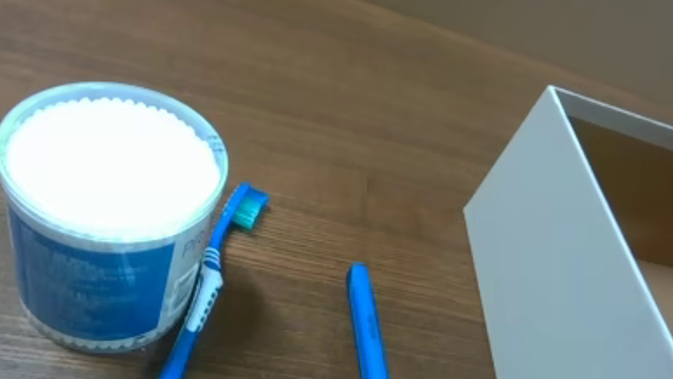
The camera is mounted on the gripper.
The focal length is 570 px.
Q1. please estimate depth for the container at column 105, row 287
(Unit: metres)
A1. It's about 0.201 m away.

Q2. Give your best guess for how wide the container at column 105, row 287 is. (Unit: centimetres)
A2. Looks like 7.1 cm.

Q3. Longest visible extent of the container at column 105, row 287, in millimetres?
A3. About 108 mm.

